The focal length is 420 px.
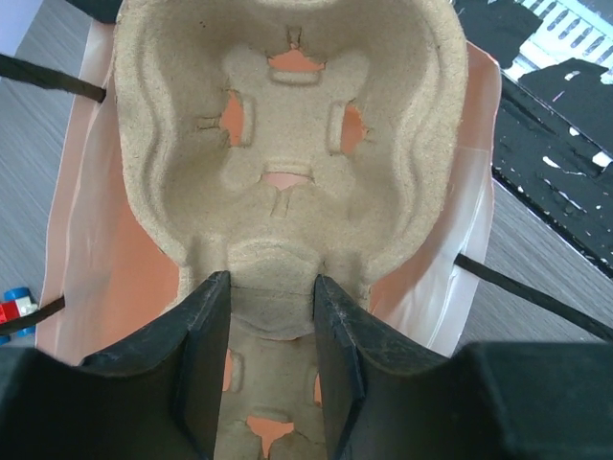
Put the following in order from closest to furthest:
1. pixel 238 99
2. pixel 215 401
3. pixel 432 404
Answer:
1. pixel 432 404
2. pixel 215 401
3. pixel 238 99

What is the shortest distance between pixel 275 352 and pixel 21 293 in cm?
48.5

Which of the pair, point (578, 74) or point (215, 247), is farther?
point (578, 74)

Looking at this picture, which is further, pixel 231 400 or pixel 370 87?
pixel 231 400

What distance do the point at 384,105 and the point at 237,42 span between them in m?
0.057

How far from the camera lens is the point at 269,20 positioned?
132mm

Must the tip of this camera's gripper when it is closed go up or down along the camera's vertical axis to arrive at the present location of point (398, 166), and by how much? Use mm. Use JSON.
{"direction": "up", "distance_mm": 38}

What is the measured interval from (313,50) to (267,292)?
87 mm

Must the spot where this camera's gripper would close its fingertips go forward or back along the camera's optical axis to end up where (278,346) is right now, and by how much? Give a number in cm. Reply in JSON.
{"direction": "forward", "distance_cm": 3.0}

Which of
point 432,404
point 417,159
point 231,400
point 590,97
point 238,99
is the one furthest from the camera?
point 590,97

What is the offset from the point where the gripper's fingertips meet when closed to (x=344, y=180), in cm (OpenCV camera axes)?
(2.8, -3.8, 1.5)

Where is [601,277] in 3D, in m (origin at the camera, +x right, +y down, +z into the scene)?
(0.232, 0.037, 0.340)

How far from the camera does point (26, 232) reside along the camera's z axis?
0.518 metres

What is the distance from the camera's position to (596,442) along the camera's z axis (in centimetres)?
3.1

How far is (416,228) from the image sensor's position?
5.25 inches

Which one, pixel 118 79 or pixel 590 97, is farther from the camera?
pixel 590 97

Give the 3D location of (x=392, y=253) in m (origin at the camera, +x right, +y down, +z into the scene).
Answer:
(0.027, 0.008, 0.137)

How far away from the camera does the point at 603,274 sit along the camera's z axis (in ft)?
1.116

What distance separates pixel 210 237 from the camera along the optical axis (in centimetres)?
14.5

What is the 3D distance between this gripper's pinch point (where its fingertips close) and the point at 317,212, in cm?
3.1

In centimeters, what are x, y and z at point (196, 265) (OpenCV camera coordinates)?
(-3.9, 1.3, 14.5)

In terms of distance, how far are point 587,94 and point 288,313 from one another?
12.54 inches

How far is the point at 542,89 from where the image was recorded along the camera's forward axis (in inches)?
13.39

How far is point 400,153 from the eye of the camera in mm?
129

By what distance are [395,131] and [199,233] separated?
74 mm

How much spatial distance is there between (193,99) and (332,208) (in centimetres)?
6.4

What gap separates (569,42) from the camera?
0.333m
